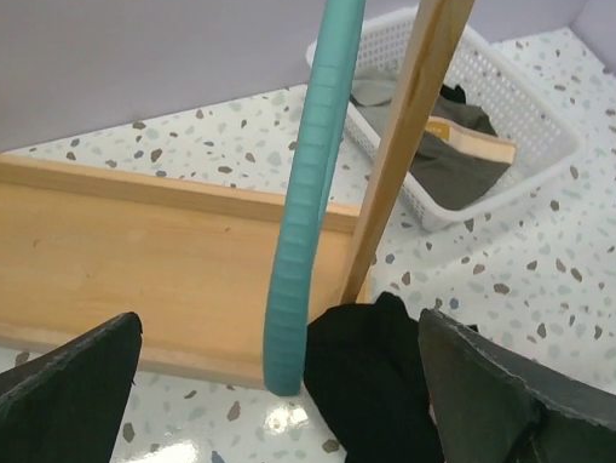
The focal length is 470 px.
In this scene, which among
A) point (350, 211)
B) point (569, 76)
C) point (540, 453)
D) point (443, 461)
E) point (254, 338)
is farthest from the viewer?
point (569, 76)

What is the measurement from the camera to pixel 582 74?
848 mm

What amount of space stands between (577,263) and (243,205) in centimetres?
46.4

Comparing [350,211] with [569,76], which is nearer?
[350,211]

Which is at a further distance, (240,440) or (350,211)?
(350,211)

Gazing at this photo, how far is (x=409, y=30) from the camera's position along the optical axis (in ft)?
2.490

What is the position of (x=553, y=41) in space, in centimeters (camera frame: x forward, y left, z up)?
(89.1, -46.5, 35.8)

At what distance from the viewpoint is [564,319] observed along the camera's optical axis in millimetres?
604

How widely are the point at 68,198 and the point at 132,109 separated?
16.8 cm

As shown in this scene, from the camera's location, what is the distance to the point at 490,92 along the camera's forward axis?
0.724 meters

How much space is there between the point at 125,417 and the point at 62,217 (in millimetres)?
285

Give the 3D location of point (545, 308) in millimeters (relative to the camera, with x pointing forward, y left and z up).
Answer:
(611, -309, -100)

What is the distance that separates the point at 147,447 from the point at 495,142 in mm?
614

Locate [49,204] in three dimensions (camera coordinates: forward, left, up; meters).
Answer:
(0.643, 0.356, 0.037)

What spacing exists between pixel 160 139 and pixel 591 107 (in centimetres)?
72.0

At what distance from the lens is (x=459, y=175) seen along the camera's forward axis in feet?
2.103

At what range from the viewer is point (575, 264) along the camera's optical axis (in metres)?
0.646

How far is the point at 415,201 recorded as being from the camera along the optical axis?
0.616 m

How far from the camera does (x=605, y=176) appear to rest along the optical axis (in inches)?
28.73

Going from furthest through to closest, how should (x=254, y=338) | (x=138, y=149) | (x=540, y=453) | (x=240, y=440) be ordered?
(x=138, y=149), (x=254, y=338), (x=240, y=440), (x=540, y=453)

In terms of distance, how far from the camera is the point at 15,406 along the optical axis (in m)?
0.085

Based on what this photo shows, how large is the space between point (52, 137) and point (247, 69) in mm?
312

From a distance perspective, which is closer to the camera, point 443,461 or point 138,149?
point 443,461
